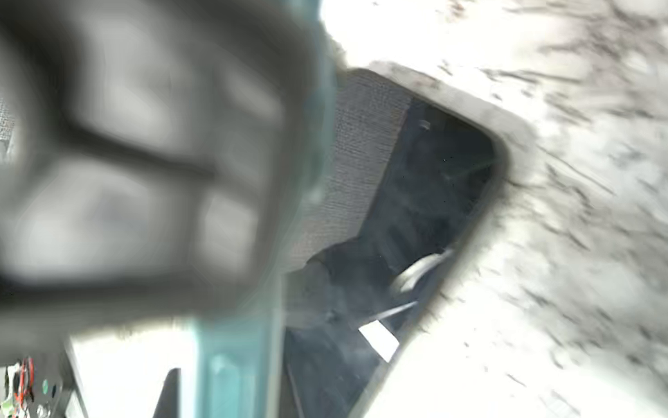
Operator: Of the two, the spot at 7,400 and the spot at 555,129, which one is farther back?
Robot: the spot at 7,400
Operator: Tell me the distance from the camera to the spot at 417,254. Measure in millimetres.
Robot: approximately 176mm
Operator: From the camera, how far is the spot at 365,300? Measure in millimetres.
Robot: approximately 187mm
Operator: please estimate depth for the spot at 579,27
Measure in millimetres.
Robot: approximately 158mm
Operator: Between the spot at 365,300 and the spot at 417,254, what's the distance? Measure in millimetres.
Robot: approximately 26mm
